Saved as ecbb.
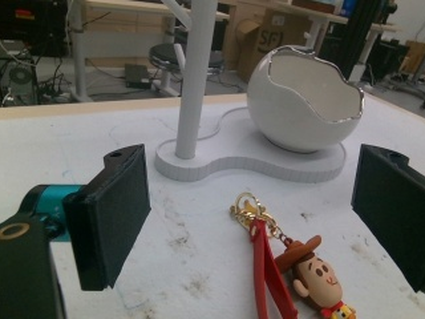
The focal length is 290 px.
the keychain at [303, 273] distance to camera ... 0.188 m.
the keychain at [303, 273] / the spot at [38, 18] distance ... 2.588 m.
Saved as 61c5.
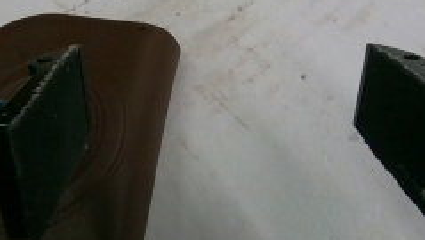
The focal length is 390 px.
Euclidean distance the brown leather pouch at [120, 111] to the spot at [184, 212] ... 0.042 m.
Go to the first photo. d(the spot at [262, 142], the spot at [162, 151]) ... 0.124 m.
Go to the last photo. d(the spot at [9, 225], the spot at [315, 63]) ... 0.130 m.
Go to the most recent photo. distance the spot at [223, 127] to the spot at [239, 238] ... 0.043 m.
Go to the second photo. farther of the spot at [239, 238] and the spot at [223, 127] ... The spot at [223, 127].
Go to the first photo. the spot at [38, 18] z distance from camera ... 2.130 m.
